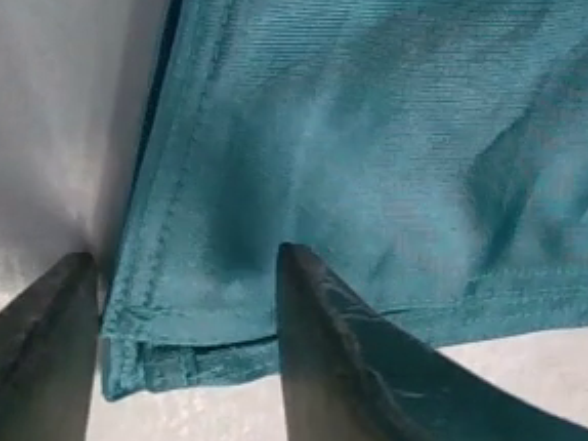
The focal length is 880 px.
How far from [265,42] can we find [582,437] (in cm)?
7.5

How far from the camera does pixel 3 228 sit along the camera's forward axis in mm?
137

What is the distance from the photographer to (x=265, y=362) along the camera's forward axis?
0.600 ft

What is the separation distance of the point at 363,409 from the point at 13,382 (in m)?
0.034

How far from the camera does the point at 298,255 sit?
13.5 cm

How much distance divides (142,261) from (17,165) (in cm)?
2.9

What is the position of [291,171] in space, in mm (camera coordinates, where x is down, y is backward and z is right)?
(-9, -154, -1)

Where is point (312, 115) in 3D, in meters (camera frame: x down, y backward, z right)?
(-0.018, -0.147, 0.003)

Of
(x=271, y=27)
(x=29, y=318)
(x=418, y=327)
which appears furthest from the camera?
(x=418, y=327)

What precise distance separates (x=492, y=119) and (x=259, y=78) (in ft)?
0.174

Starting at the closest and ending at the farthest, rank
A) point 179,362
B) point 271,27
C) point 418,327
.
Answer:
point 271,27 < point 179,362 < point 418,327

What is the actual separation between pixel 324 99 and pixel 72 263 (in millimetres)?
49

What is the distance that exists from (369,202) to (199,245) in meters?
0.034

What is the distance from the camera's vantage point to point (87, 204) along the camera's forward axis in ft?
0.462

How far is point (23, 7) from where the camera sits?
0.114 meters

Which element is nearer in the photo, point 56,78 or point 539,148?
point 56,78

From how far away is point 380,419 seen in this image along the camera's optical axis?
3.10 inches

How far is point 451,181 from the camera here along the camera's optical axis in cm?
17.4

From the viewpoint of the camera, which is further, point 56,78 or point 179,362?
point 179,362

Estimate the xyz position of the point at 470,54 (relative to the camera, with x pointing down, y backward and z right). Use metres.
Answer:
(-0.029, -0.155, 0.030)

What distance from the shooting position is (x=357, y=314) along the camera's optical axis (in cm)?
11.0

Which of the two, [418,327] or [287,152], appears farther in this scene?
[418,327]

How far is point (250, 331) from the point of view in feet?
0.576
